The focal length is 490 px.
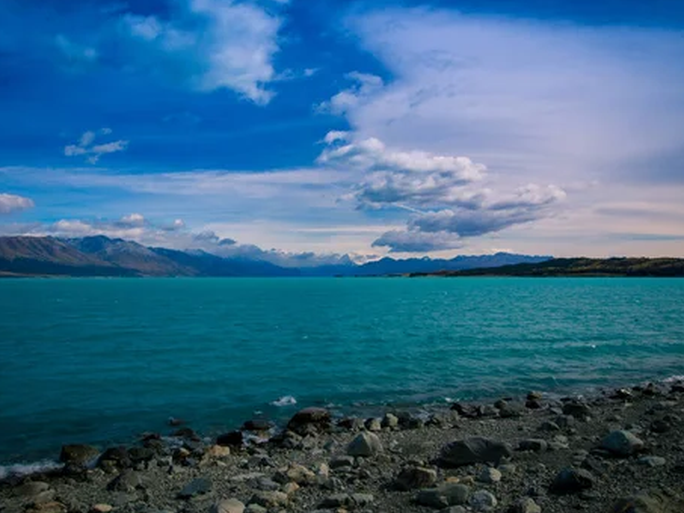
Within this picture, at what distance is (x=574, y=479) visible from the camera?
11.9 m

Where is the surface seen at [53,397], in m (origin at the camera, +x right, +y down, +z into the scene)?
(-15.63, 7.68, 25.52)

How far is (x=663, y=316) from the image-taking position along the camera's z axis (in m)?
68.1

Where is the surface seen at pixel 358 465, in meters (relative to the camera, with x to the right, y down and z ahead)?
(0.50, 6.59, 15.30)

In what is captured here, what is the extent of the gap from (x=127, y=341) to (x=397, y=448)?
122 ft

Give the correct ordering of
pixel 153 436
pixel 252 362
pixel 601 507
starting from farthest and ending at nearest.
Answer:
1. pixel 252 362
2. pixel 153 436
3. pixel 601 507

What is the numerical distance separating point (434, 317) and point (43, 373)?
51.9 m

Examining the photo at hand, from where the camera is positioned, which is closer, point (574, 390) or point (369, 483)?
point (369, 483)

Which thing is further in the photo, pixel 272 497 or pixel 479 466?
pixel 479 466

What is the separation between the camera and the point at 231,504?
438 inches

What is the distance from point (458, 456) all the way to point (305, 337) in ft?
119

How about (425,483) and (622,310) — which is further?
(622,310)

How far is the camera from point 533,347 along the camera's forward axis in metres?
42.3

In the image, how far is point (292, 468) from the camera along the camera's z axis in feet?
47.5

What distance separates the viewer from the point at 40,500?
13040mm

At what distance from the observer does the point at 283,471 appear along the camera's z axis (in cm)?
1435

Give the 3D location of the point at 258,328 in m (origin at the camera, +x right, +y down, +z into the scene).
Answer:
(-10.27, 8.88, 59.08)

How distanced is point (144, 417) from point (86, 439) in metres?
3.42

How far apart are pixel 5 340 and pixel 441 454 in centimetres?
4913

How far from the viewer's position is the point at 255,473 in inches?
597

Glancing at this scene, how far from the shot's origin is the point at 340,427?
21268 mm

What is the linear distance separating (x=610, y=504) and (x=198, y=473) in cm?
1156

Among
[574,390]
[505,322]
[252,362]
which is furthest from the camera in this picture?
[505,322]
